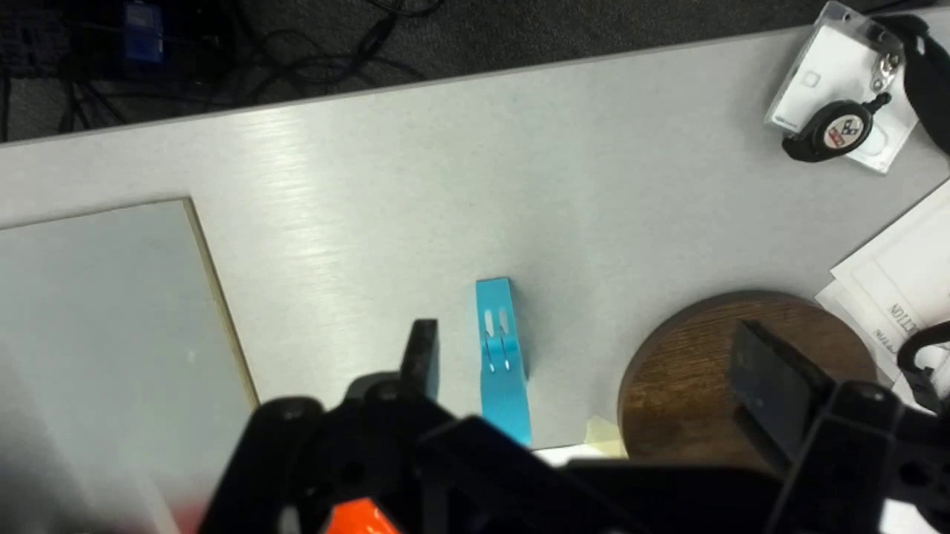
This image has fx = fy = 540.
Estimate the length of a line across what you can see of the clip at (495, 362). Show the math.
True span ~ 2.2 cm
Opposite edges: (481, 364), (521, 360)
Span in the image = sqrt((521 - 481)**2 + (364 - 360)**2) = 40 px
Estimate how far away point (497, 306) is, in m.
0.333
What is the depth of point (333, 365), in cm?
37.3
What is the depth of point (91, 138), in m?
0.322
